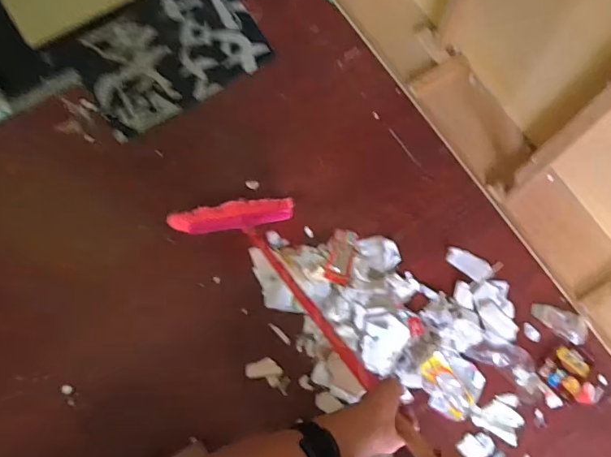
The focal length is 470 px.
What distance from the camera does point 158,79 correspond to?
1610mm

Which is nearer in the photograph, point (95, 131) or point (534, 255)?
point (534, 255)

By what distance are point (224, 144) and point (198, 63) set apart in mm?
318

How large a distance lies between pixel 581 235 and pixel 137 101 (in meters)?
1.444

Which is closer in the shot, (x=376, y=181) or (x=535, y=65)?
(x=535, y=65)

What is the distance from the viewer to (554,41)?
1148 mm

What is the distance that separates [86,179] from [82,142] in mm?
119

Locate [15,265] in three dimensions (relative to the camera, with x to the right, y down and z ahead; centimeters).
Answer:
(-83.0, 10.8, 140.3)

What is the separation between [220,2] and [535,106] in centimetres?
109.8

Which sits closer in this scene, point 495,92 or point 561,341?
point 561,341

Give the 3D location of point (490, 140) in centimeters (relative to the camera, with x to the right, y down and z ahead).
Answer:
(58.3, -27.8, 144.3)

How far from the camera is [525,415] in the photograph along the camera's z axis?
1.235 metres

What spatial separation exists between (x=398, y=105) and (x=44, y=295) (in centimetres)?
123.5

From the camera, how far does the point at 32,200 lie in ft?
4.811

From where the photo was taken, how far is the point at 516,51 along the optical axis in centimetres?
126.2

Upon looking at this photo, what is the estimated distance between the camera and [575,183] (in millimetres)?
1297

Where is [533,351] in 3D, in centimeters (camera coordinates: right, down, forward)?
(65.3, 35.1, 126.9)

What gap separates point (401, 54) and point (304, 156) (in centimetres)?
45.0

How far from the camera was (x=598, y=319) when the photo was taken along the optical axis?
125.7 centimetres

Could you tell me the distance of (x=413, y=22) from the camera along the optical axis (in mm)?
1732

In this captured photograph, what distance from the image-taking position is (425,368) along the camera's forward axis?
48.87 inches
